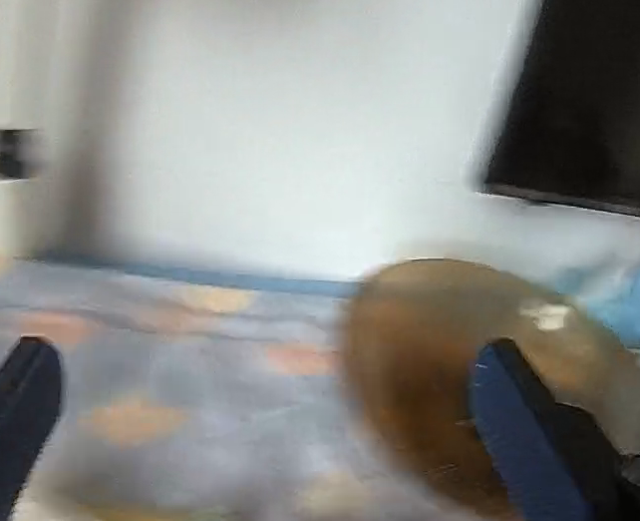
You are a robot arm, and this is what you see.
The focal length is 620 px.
[request] What is the distance between the camera and pixel <62, 473>? A rough figure will do. Don't use digits.
[reply] Thirty-two centimetres.
[request] What is the distance between the camera and pixel <154, 31>? A rough figure will do. Don't use digits.
[reply] Forty-one centimetres.
[request] What is the distance between the camera and pixel <136, 506>? A rough figure will do. Don't use digits.
[reply] Thirty-two centimetres.
[request] What is the distance between the camera and pixel <94, 32>? A rough figure will do. Don't use digits.
[reply] Forty centimetres.
